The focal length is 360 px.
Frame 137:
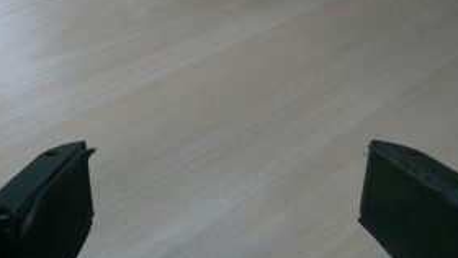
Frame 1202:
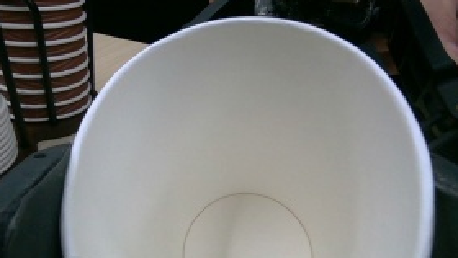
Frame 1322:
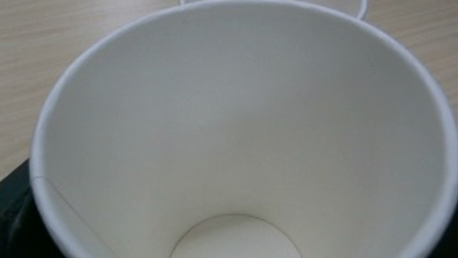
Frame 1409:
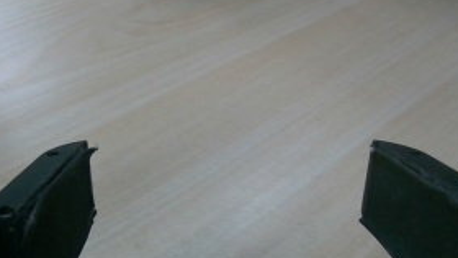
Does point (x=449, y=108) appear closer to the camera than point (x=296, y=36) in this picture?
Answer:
yes
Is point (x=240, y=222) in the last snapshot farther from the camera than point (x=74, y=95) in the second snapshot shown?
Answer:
no
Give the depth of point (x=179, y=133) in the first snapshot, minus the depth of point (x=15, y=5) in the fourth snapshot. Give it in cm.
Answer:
-6.2 cm
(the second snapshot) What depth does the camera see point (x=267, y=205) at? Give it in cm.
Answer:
~12.6 cm
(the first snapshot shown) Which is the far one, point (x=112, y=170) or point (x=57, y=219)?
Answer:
point (x=112, y=170)
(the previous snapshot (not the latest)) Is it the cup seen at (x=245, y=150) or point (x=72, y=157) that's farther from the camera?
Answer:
the cup seen at (x=245, y=150)
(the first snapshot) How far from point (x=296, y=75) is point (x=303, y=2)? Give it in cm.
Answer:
~7.6 cm
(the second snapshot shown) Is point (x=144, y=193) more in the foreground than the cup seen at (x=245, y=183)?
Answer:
yes
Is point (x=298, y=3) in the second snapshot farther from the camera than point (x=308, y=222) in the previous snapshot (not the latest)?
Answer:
yes
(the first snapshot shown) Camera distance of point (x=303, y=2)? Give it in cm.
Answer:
~24.5 cm
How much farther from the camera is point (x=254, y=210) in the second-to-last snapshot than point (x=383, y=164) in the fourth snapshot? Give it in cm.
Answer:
7.0 cm
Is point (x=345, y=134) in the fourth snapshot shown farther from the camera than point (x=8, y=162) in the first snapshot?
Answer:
yes
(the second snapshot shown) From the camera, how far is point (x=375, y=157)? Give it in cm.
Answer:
~8.2 cm
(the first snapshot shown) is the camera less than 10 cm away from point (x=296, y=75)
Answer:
no
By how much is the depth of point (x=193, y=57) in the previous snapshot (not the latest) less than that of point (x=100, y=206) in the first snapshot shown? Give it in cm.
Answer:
3.5 cm
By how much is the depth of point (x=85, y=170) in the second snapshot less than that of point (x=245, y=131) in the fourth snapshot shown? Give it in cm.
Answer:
9.2 cm
